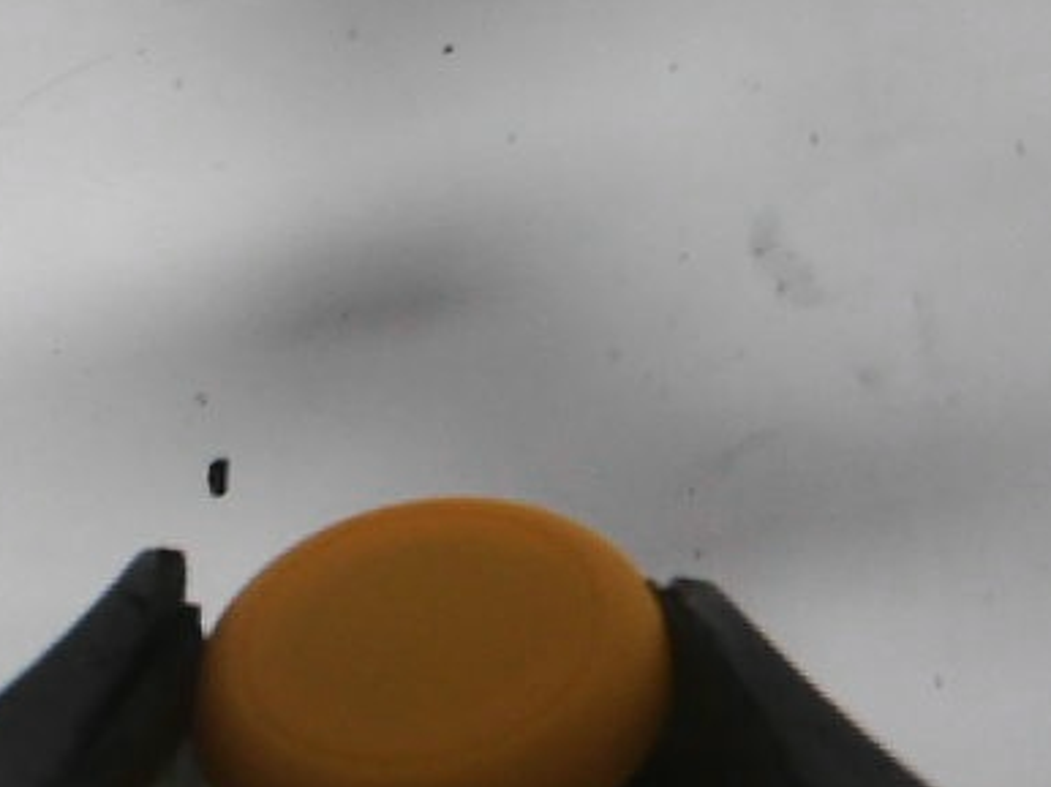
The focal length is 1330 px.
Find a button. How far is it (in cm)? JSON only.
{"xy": [434, 682], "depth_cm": 10.1}
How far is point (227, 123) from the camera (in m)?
0.194
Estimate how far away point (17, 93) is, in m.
0.193
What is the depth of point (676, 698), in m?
0.106
